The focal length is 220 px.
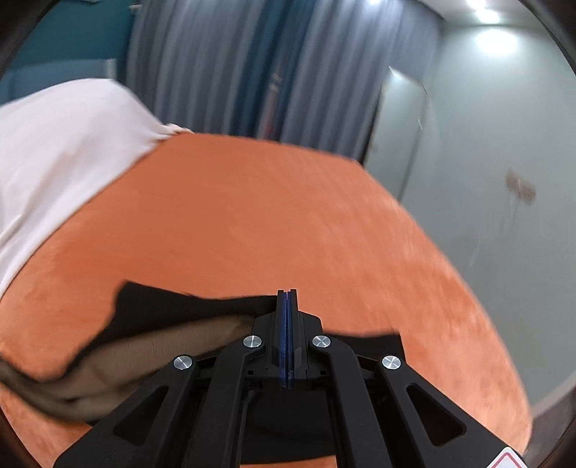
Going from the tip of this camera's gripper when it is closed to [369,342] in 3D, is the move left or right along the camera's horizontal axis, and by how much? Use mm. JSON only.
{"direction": "right", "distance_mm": 134}

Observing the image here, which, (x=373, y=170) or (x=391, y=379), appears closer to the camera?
(x=391, y=379)

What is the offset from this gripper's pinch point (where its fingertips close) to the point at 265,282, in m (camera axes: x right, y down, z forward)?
(-0.044, 0.045, 0.268)

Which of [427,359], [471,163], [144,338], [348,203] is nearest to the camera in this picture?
[144,338]

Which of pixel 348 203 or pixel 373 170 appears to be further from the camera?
pixel 373 170

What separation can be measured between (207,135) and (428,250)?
1.390 meters

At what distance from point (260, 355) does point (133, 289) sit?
33.1cm

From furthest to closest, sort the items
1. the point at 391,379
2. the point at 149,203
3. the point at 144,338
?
the point at 149,203 → the point at 144,338 → the point at 391,379

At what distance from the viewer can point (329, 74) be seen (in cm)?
148.8

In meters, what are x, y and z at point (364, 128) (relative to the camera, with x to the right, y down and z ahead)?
(0.701, -1.022, 1.784)

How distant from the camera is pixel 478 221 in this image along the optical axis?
1151 millimetres

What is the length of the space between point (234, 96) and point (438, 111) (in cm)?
191.8

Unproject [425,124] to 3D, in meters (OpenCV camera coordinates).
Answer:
(1.380, -1.160, 1.704)

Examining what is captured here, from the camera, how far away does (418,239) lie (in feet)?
2.272

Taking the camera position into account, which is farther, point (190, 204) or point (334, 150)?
point (334, 150)

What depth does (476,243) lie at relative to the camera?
1156 millimetres

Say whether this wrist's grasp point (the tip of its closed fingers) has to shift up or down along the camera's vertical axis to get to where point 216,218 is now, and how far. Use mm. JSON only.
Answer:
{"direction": "up", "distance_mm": 85}

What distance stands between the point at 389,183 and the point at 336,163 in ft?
4.227

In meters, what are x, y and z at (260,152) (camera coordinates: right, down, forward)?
(-0.160, -0.469, 1.128)

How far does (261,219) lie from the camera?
1.876 feet

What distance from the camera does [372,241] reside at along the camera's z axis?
23.84 inches

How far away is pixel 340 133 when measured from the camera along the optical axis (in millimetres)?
1818

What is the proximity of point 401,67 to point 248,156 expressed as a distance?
190.5 centimetres

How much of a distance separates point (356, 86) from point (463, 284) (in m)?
1.811

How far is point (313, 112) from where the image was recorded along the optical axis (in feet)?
5.606

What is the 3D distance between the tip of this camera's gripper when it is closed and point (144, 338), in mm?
233

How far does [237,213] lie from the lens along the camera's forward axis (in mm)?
571
